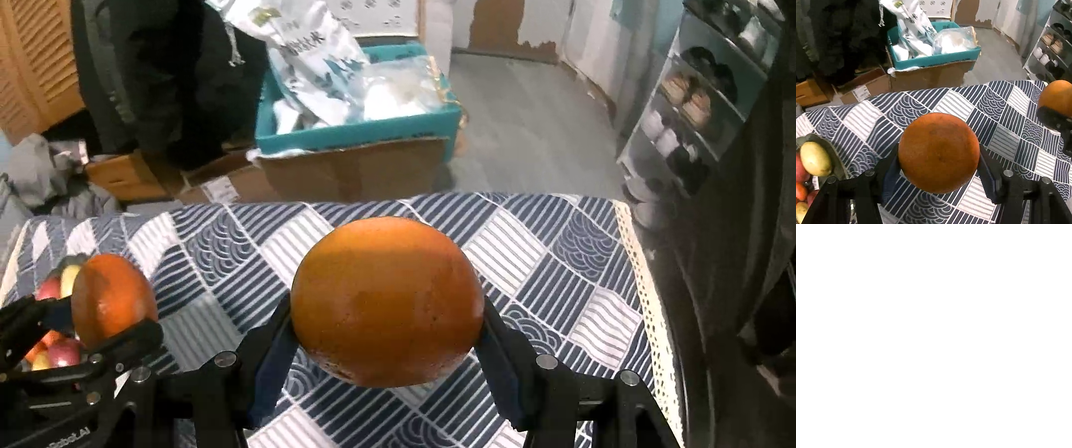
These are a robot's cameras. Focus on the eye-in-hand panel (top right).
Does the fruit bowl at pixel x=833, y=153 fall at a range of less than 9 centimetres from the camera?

no

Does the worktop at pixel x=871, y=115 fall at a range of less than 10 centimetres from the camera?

no

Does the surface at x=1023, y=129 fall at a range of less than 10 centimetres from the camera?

no

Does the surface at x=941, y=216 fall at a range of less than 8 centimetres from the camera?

no

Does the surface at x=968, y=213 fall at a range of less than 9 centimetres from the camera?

no

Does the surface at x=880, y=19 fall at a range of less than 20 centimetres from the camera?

no

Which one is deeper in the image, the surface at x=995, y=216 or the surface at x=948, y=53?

the surface at x=948, y=53

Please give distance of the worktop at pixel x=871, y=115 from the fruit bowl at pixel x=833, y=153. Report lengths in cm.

11.5 centimetres

